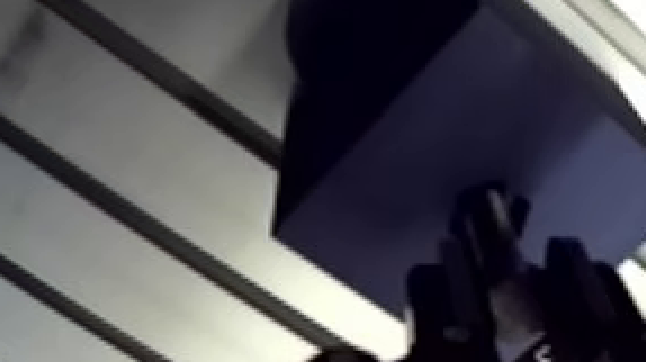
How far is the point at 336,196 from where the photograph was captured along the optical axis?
20.1 cm

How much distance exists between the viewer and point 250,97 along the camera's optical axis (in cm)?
26.6

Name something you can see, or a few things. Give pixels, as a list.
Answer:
- bolt (489, 223)

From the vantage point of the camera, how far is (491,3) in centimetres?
18.9

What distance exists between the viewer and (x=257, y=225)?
0.289 meters

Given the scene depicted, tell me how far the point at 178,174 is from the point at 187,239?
0.025 metres

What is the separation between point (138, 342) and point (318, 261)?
139 mm

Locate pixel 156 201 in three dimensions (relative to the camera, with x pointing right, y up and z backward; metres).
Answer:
(-0.055, -0.007, -0.284)

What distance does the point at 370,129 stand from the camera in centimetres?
19.3

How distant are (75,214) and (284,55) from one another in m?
0.093

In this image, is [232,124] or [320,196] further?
[232,124]

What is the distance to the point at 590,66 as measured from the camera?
241 millimetres

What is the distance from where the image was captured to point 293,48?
0.244 m

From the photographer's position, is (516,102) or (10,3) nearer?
(516,102)

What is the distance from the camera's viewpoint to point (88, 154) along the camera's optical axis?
0.907 ft

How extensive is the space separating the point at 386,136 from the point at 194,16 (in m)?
0.089

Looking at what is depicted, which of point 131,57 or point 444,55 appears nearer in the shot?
point 444,55

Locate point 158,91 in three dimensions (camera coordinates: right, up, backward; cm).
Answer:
(-5.1, 2.8, -26.5)
